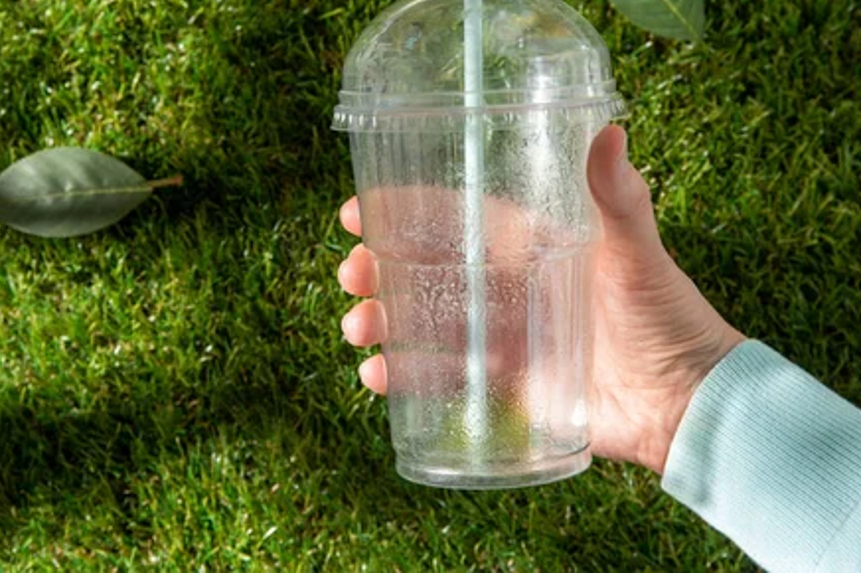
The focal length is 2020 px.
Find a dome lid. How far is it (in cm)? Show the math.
Pixel: (512, 60)
Edges: (344, 68), (607, 52)
Size in the image = √((607 - 344)² + (68 - 52)²) = 263 px
Real size ≈ 9.1 cm
Distance = focal length · real size / size in the image = 2020 · 9.1 / 263 = 69.9 cm
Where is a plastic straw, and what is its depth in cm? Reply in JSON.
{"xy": [472, 155], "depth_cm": 67.4}
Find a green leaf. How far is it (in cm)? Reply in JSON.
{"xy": [64, 192], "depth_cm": 87.1}
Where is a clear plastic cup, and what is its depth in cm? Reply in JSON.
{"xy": [528, 228], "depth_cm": 68.7}
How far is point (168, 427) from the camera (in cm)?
88.5
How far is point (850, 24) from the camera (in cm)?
85.9
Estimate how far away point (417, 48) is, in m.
0.698
